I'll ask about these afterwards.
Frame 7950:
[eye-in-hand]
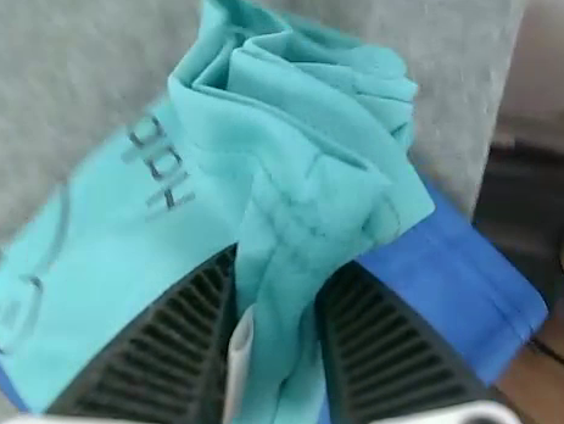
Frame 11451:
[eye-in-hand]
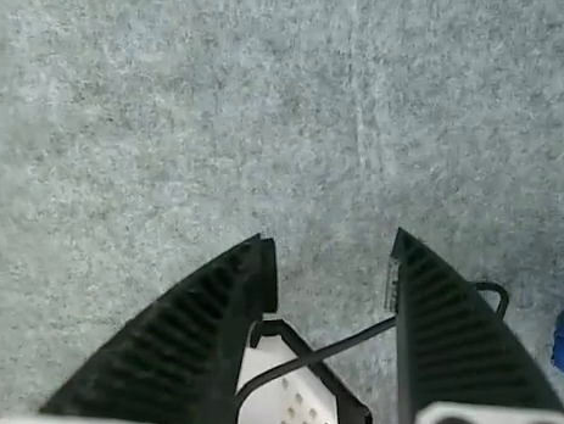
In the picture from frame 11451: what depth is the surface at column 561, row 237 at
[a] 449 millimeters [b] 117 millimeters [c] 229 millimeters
[c] 229 millimeters
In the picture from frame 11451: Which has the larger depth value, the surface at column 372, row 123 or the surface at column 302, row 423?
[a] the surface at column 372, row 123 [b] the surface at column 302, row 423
[b] the surface at column 302, row 423
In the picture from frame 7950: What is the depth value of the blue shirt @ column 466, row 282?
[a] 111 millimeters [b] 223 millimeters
[b] 223 millimeters
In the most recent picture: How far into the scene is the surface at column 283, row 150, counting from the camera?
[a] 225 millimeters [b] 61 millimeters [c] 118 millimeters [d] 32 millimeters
[a] 225 millimeters
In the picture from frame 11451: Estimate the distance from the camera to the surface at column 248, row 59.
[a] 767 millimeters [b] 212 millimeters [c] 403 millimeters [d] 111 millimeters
[b] 212 millimeters
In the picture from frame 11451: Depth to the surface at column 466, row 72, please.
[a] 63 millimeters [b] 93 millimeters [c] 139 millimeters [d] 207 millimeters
[d] 207 millimeters
